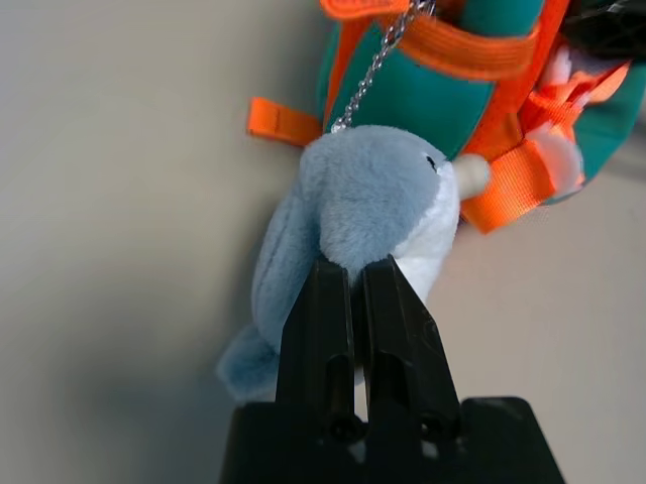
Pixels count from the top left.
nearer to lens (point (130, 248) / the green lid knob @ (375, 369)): Green lid knob not found.
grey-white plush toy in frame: Yes.
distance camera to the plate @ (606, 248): No plate in this image.
